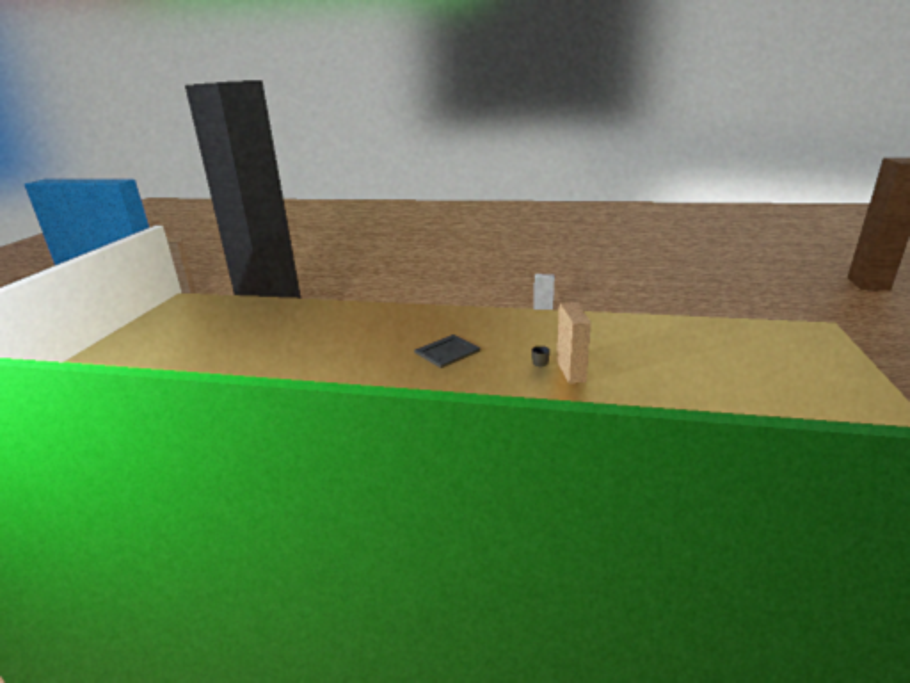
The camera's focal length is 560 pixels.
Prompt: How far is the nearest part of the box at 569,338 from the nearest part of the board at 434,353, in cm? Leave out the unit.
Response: 16.3

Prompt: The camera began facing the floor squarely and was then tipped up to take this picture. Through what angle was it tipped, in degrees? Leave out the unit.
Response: 63

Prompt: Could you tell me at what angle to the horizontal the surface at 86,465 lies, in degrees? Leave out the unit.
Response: 90

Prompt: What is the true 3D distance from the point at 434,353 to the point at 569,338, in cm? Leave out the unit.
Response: 30.0

